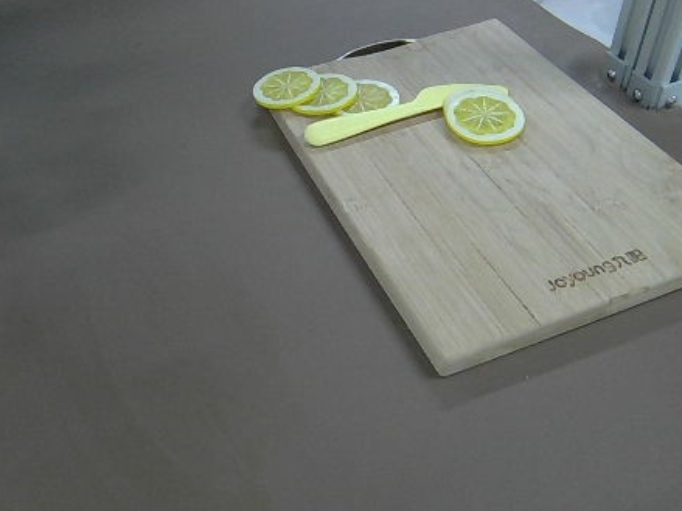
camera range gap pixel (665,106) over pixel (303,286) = 11.7 centimetres
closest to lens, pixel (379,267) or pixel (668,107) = pixel (379,267)
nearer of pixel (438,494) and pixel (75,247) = pixel (438,494)
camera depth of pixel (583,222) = 48.2 centimetres
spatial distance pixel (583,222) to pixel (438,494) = 21.4 centimetres
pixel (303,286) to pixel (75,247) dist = 16.9 centimetres
